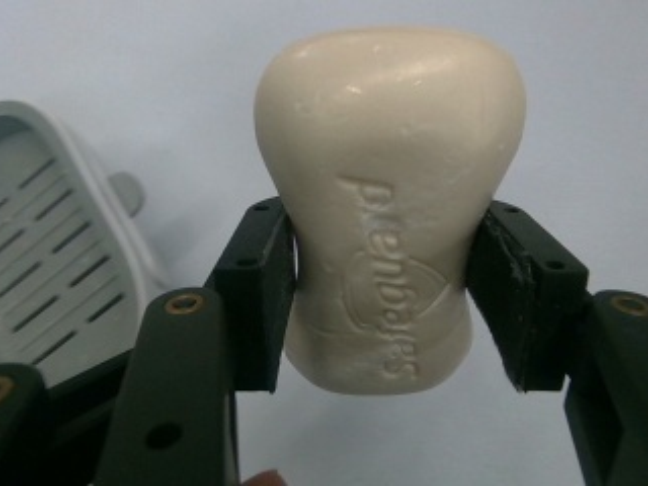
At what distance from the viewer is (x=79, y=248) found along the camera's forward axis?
0.178 meters

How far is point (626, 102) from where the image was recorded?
0.224 metres

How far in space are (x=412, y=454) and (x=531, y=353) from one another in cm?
13.3

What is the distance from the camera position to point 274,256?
0.087m

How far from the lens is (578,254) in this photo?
207 mm

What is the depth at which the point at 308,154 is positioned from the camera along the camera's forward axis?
8.6cm

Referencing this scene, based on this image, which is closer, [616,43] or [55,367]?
[55,367]

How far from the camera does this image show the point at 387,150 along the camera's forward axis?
3.26 inches

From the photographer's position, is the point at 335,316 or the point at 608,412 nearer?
the point at 608,412

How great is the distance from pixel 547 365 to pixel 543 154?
0.569 ft

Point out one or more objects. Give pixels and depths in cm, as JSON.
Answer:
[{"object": "grey soap dish", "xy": [21, 248], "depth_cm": 18.6}]

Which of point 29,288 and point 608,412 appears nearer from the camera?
point 608,412

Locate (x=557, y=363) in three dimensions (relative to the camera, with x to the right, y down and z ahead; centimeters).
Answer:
(4.3, 2.2, 7.8)

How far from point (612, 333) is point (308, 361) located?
65 mm

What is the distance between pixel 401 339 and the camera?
9.9cm

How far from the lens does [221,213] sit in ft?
0.719

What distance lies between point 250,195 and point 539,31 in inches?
7.21

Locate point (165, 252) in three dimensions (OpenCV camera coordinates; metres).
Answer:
(-0.075, 0.004, 0.216)
